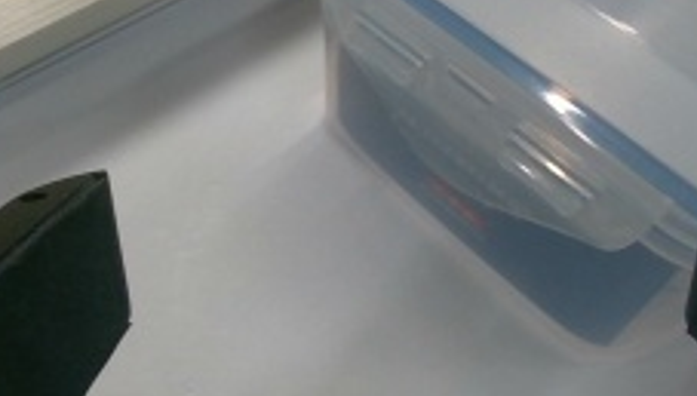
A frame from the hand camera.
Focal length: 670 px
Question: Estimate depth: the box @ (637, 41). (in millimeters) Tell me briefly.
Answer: 131 millimetres, roughly.

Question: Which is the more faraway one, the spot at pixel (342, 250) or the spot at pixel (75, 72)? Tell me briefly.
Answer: I'd go with the spot at pixel (75, 72).

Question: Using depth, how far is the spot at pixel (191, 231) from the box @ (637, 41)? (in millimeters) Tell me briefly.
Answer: Close to 117 millimetres.

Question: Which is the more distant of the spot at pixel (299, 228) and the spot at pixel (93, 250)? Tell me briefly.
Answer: Probably the spot at pixel (299, 228).

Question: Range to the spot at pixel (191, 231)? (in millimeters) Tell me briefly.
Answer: Roughly 180 millimetres from the viewpoint.

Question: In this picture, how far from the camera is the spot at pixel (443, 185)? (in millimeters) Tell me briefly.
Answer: 174 millimetres from the camera.

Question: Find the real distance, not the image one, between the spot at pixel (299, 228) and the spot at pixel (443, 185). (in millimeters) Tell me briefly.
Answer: Around 41 millimetres, point to point.

